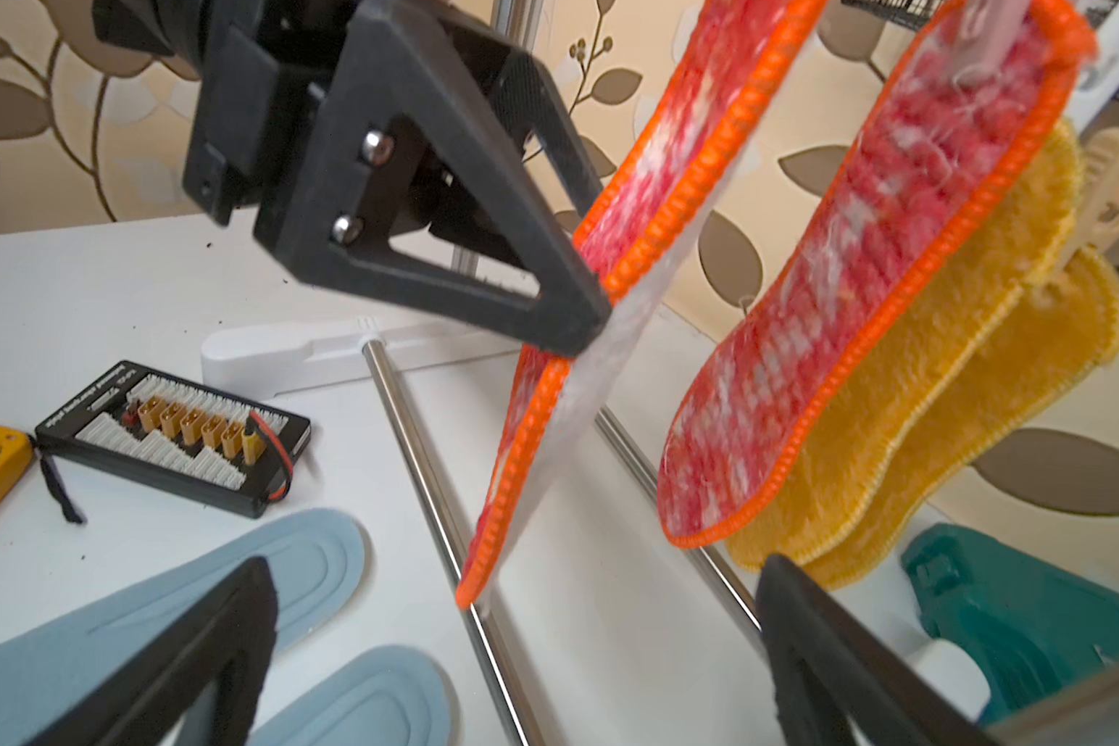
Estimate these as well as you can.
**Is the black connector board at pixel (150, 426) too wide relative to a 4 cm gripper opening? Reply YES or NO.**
YES

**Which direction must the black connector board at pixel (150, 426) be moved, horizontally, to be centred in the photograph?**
Right

